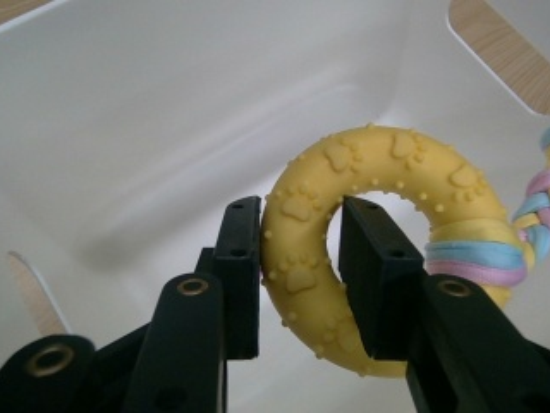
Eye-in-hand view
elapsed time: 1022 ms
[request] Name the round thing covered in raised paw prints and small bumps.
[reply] a ring-shaped pet chew toy
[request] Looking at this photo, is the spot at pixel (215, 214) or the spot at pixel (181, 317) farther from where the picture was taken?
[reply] That's the spot at pixel (215, 214).
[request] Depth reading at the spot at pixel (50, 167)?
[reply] Roughly 0.179m.
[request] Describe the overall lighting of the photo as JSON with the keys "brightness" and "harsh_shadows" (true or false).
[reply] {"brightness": "dim to moderate", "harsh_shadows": false}
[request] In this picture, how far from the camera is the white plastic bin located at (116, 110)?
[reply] It's 0.184m away.
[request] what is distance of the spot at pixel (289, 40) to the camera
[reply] 0.233m, roughly.
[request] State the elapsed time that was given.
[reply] 1022 ms
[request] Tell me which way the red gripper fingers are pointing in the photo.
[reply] The gripper fingers are black, not red, and they point up into the photo.
